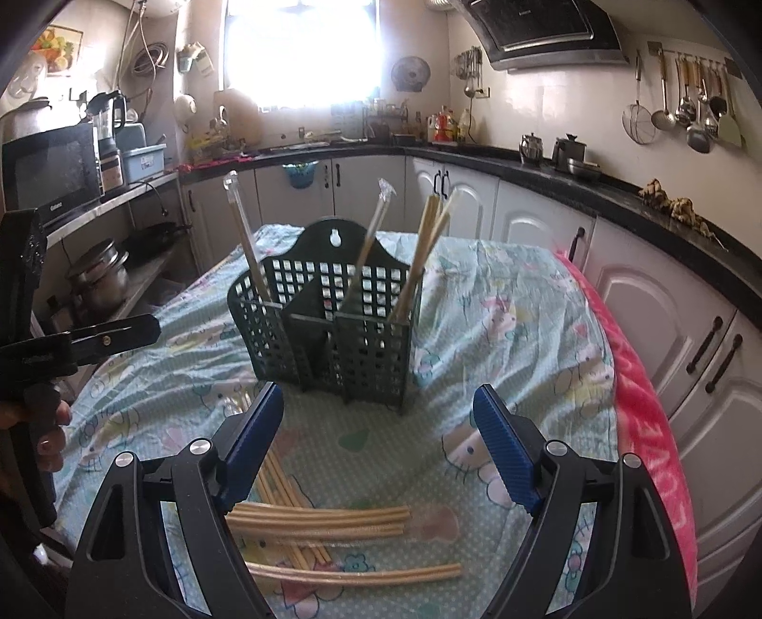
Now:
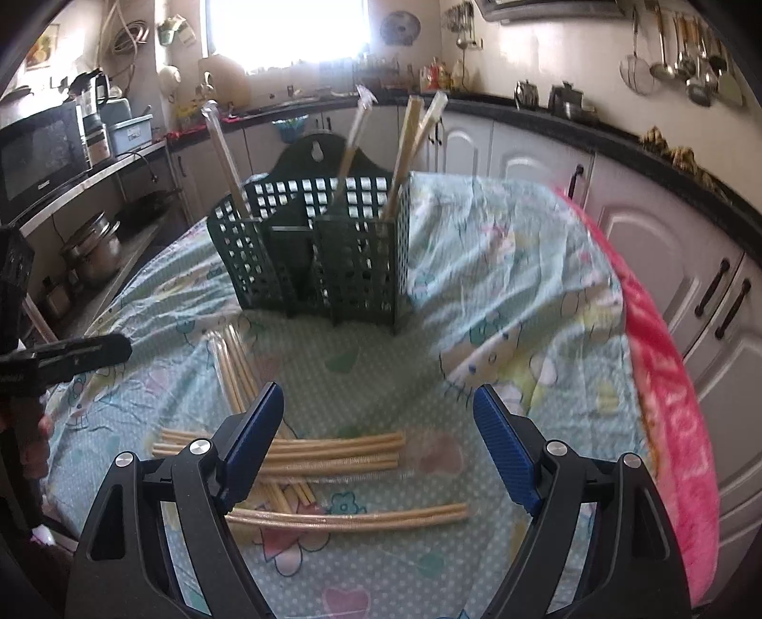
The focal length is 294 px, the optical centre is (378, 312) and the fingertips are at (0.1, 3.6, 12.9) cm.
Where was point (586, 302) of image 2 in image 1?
[578, 378]
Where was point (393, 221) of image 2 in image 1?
[407, 322]
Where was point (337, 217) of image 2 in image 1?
[354, 316]
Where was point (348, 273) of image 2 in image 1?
[361, 350]
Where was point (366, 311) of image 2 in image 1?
[377, 392]
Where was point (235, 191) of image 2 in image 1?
[254, 265]
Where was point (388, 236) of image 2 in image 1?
[402, 336]
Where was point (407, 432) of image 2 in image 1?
[411, 505]
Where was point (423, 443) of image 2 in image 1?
[425, 514]
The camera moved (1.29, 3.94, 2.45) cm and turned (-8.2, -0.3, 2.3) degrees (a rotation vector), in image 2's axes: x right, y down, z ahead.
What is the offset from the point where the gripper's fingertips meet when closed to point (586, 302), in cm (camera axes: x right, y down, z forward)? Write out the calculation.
In image 1: (578, 378)
Lens distortion: too large to triangulate
Depth by eye ≈ 26.4 cm
Right of the camera ≈ 22.8 cm
Down from the camera ≈ -1.2 cm
Offset = (right, down, depth) - fingertips = (22.8, -1.2, 26.4) - (0.1, 3.6, 12.9) = (22.7, -4.8, 13.5) cm
Between the fingers? no
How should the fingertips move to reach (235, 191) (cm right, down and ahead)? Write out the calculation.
In image 1: (254, 265)
Lens distortion: too large to triangulate
Depth by eye ≈ 24.7 cm
Right of the camera ≈ -14.1 cm
Down from the camera ≈ -12.0 cm
Offset = (right, down, depth) - fingertips = (-14.1, -12.0, 24.7) - (0.1, 3.6, 12.9) = (-14.2, -15.6, 11.8) cm
Between the fingers? no
